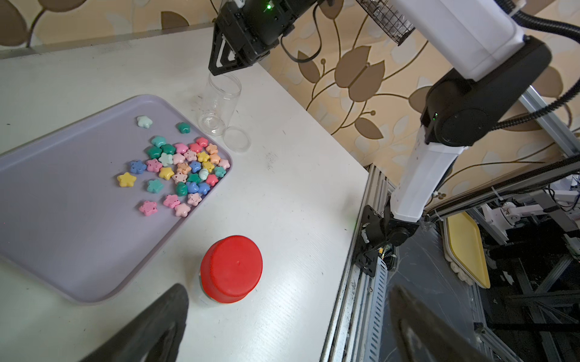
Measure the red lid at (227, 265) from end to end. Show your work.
Real size ≈ 6.6 cm
Edges: (209, 247), (251, 289)
Size in pixels = √((251 − 209)² + (289 − 247)²) = 59 px
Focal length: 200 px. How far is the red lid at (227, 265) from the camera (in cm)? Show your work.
Depth = focal length × real size / size in pixels = 200 × 6.6 / 59 = 22.4 cm
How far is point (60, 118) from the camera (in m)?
0.321
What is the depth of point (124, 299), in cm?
26.6
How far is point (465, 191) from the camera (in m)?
0.695
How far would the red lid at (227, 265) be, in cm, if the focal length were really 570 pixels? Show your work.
Depth = focal length × real size / size in pixels = 570 × 6.6 / 59 = 63.8 cm
